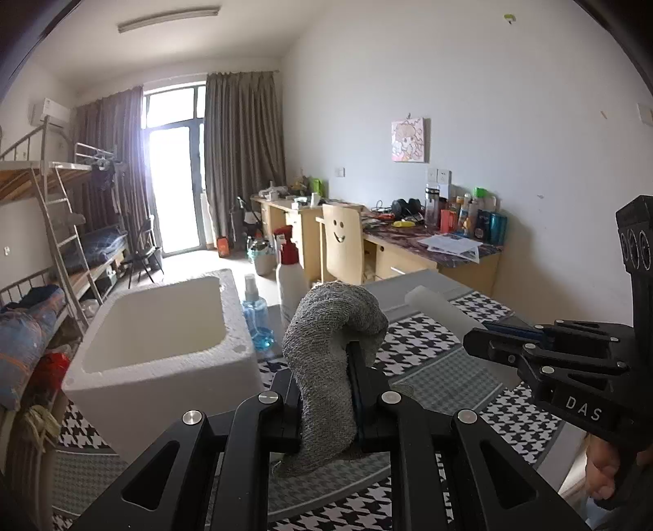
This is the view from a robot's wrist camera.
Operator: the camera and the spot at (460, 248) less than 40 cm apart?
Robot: nope
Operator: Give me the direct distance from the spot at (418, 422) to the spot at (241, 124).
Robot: 394.0 cm
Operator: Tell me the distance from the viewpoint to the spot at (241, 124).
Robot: 295.5 cm
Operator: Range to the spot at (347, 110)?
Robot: 185.2 cm
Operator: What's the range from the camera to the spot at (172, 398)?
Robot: 13.7 cm
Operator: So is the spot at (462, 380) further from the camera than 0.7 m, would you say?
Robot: nope
